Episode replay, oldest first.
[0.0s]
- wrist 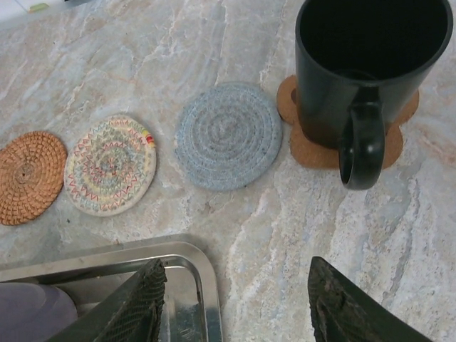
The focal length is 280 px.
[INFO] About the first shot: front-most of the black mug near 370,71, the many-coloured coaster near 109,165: the black mug
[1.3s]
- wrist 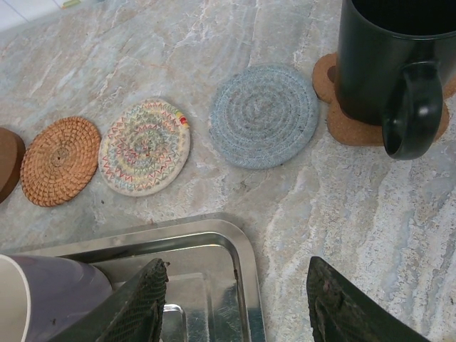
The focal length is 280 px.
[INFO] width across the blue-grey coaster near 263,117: 10.2 cm
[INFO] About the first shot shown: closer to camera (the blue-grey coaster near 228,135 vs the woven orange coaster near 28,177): the blue-grey coaster
